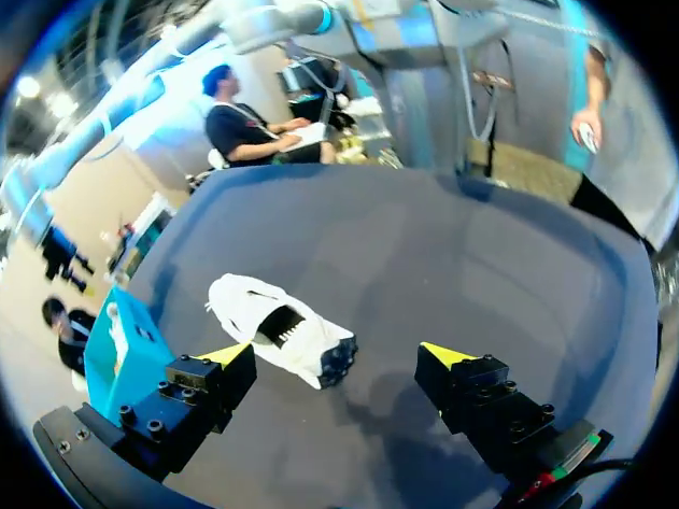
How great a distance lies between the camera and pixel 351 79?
181.0cm

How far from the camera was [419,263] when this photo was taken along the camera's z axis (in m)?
0.352

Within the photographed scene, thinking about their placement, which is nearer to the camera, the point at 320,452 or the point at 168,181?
the point at 320,452

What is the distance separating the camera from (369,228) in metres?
0.425

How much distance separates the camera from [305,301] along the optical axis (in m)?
0.374

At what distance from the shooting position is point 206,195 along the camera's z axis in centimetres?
80.5

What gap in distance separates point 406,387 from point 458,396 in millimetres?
225

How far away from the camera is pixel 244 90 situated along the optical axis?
5.831 feet

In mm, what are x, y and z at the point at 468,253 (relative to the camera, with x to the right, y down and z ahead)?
(213, -3, 332)

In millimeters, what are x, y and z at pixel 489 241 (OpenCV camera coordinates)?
(258, -24, 331)

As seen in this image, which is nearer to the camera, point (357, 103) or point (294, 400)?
point (294, 400)

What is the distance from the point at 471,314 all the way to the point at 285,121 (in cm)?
279.6

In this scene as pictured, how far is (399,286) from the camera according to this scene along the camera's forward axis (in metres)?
0.339

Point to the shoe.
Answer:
(278,330)

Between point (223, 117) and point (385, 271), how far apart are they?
4.276ft

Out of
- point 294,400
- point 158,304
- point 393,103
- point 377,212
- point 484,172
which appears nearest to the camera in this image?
point 294,400

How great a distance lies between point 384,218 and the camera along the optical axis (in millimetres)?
428

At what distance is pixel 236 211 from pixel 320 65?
225.2cm
